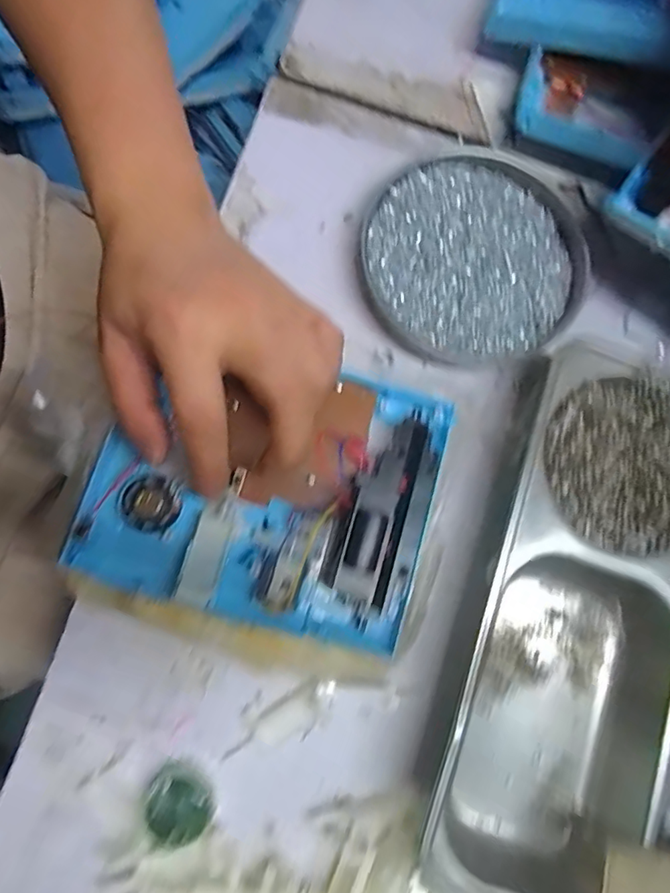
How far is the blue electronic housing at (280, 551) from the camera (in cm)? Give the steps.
Opposite edges: (69, 531), (427, 531)
Real size ≈ 17.5 cm
Size in pixels = 427 - 69 = 358 px
Focal length ≈ 540 px
Distance from the camera = focal length * real size / size in pixels = 540 * 17.5 / 358 = 26.4 cm
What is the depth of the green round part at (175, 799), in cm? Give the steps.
Opposite edges: (177, 760), (177, 848)
Real size ≈ 4.3 cm
Size in pixels = 848 - 760 = 88 px
Distance from the camera = focal length * real size / size in pixels = 540 * 4.3 / 88 = 26.4 cm
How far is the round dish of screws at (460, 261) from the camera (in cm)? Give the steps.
Opposite edges: (357, 264), (589, 264)
Real size ≈ 14.4 cm
Size in pixels = 589 - 357 = 232 px
Distance from the camera = focal length * real size / size in pixels = 540 * 14.4 / 232 = 33.5 cm
